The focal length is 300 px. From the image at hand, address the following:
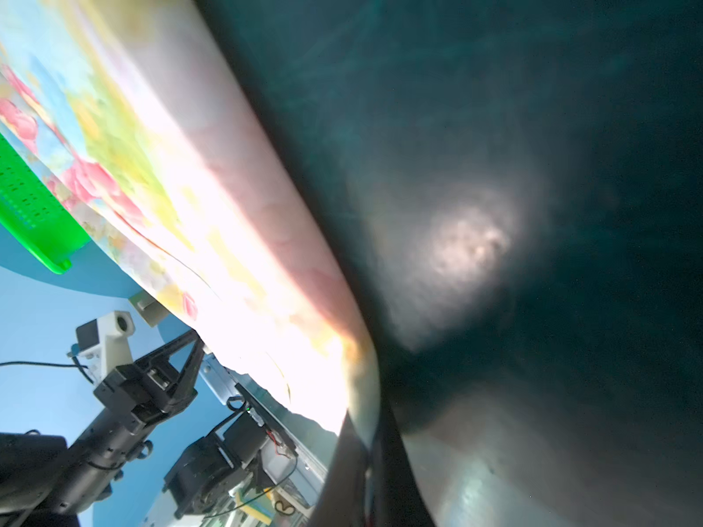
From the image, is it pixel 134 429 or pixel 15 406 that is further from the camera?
pixel 15 406

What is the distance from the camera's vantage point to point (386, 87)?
1.44 inches

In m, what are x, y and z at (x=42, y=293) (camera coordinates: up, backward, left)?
(-0.052, -0.586, 0.584)

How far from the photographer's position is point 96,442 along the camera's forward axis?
0.323 m

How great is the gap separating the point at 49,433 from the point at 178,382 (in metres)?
0.512

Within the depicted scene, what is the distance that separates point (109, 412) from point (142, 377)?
0.124ft

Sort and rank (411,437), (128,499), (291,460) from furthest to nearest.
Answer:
1. (128,499)
2. (291,460)
3. (411,437)

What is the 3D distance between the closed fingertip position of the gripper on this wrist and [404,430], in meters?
0.017

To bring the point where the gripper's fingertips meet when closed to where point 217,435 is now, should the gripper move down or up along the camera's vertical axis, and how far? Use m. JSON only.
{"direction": "down", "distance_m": 0.229}

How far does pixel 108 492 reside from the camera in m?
0.355

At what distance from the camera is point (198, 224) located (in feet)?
0.279

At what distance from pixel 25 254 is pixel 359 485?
30.76 inches

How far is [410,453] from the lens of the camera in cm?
10.9

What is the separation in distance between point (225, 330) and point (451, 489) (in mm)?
130

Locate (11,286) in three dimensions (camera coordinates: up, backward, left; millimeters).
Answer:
(-37, -559, 612)

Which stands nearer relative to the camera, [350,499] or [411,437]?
[350,499]

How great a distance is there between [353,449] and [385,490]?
0.039 feet

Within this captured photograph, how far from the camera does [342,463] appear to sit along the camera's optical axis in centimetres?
7.0

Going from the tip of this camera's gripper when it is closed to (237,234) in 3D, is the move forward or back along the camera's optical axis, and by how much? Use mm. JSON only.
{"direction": "back", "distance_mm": 28}

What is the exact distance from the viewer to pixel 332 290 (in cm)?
7.1

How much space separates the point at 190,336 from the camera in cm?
36.9

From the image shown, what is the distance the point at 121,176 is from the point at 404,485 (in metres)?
0.121

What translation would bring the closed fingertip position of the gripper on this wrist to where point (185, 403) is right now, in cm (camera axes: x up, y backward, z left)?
(-10.8, -26.7, 19.7)

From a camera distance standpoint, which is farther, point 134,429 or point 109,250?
point 134,429

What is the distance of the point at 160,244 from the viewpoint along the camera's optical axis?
0.471 ft

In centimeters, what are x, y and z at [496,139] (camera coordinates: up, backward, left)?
(1.3, -3.1, -1.6)

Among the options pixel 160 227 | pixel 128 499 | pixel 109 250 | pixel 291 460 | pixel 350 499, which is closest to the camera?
pixel 350 499
